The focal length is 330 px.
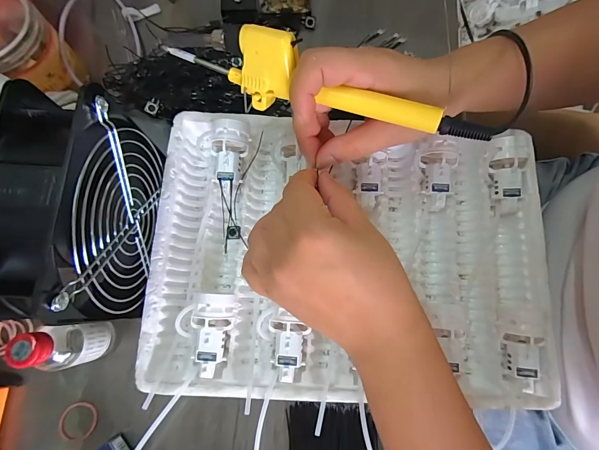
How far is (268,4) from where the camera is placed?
1.288 feet

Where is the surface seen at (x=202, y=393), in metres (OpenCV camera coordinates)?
(-0.076, 0.132, 0.264)

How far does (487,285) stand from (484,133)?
0.527 feet

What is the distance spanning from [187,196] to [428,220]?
0.797ft

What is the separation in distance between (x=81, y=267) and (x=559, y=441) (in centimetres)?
48.4

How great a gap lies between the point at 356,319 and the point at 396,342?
0.026m

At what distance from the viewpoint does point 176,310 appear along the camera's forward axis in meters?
0.309

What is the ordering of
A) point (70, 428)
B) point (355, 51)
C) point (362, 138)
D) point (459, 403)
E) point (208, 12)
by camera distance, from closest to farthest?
point (459, 403) < point (355, 51) < point (362, 138) < point (70, 428) < point (208, 12)

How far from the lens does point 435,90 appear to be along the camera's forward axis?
22.9 cm

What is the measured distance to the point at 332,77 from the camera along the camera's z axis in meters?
0.214

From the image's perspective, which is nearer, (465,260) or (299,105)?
(299,105)

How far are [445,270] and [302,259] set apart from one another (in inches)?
7.13

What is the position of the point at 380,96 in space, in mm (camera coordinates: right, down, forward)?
(53, -85, 222)

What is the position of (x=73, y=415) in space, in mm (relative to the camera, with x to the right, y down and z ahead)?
(-199, 168, 296)

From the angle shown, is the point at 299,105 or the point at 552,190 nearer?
the point at 299,105

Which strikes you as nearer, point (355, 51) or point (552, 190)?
point (355, 51)

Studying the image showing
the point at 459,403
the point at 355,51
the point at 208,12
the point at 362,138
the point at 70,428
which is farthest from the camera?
the point at 208,12

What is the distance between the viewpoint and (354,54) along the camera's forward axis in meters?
0.215

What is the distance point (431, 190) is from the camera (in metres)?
0.310

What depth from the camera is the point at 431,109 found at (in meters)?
0.214

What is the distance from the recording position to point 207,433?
29.6 centimetres

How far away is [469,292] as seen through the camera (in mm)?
321

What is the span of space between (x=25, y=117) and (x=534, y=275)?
0.411 metres
